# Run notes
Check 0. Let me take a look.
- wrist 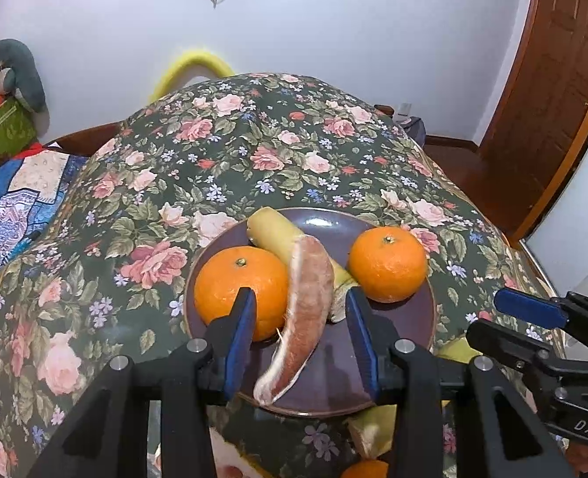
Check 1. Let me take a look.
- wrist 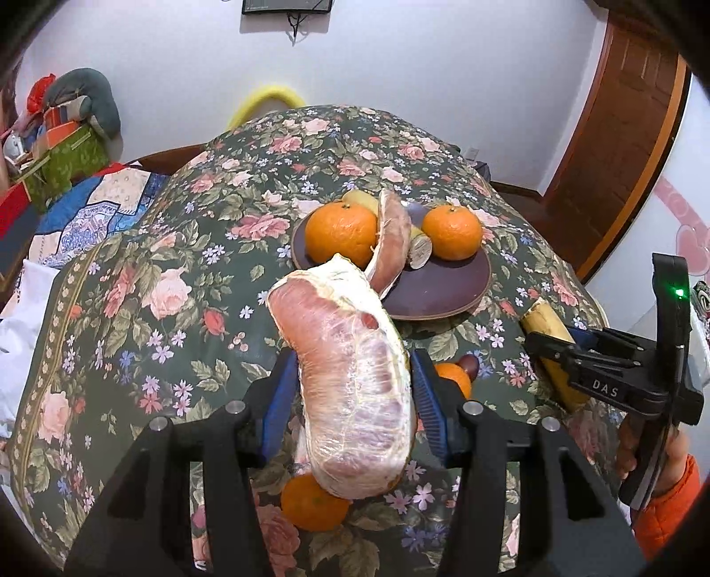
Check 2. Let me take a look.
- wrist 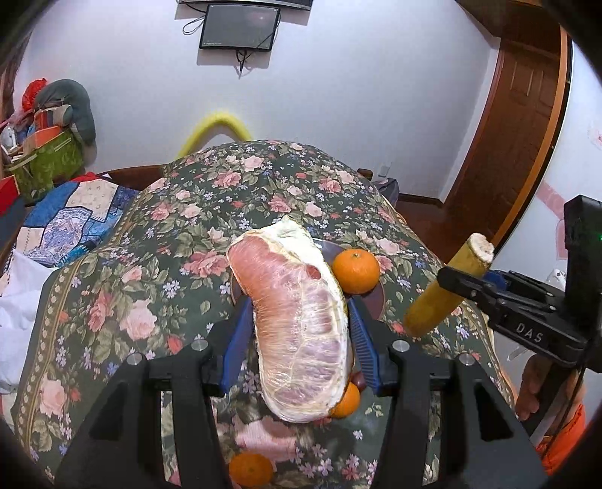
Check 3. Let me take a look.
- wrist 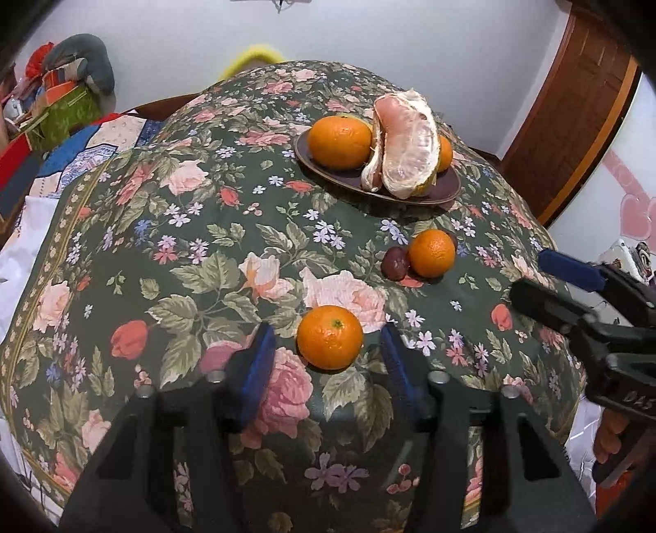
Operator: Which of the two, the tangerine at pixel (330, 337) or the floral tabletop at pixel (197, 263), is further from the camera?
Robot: The floral tabletop.
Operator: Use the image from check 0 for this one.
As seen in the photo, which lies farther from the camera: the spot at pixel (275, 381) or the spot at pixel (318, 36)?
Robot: The spot at pixel (318, 36).
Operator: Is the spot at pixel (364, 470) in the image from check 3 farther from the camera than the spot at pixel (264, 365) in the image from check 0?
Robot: No.
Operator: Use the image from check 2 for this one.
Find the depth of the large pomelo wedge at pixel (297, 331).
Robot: 0.104 m.
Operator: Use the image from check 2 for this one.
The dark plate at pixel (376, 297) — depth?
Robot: 0.281 m.
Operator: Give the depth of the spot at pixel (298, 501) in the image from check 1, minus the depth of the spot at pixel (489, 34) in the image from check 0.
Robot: -0.979 m.
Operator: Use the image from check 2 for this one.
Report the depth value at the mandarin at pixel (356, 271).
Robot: 0.275 m.
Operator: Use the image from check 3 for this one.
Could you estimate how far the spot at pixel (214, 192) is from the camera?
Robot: 0.187 m.
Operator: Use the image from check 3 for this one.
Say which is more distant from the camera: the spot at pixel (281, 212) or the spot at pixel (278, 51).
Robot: The spot at pixel (278, 51).
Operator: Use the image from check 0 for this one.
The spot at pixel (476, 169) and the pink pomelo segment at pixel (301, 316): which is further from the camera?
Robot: The spot at pixel (476, 169).
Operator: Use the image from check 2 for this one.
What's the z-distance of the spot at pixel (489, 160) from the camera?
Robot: 1.445 m.
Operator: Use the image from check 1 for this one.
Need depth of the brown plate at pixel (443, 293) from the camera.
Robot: 0.231 m.
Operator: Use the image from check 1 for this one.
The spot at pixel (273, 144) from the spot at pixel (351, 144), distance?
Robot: 0.147 m.
